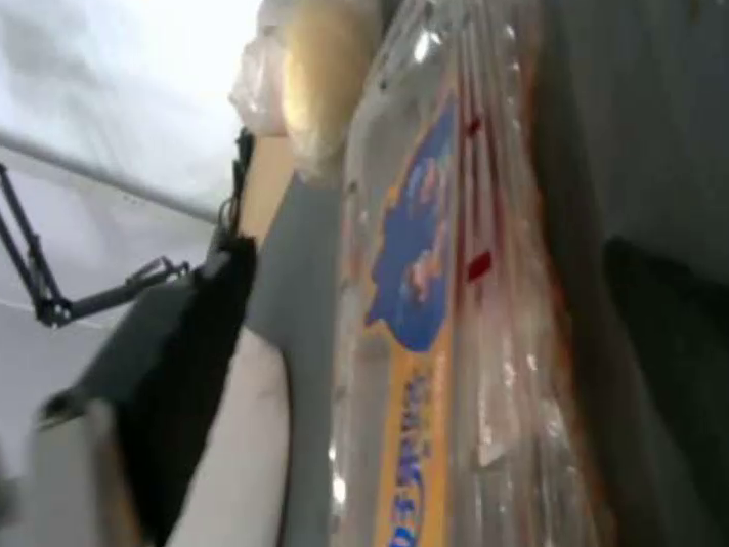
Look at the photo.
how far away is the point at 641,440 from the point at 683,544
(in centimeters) It's about 1.7 cm.
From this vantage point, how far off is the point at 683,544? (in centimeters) It's roughly 9.7 cm from the lens.
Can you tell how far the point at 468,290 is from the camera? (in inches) Roughly 5.1 in.
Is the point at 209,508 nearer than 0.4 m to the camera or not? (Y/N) Y
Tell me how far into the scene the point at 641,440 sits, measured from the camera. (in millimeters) Roughly 108 mm from the viewpoint.
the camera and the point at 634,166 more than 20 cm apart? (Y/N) N
